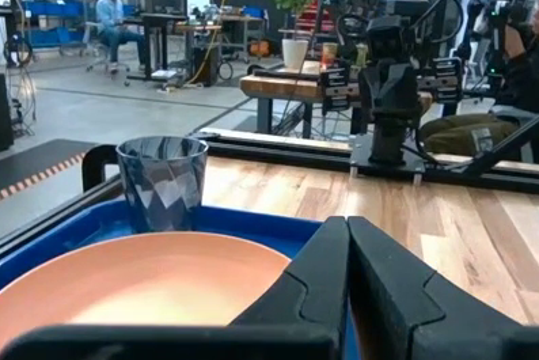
I'm wondering whether the cup at (163, 162) is less wide than 3 cm. (yes/no)
No.
Say the depth of the cup at (163, 162).
41.9 cm.
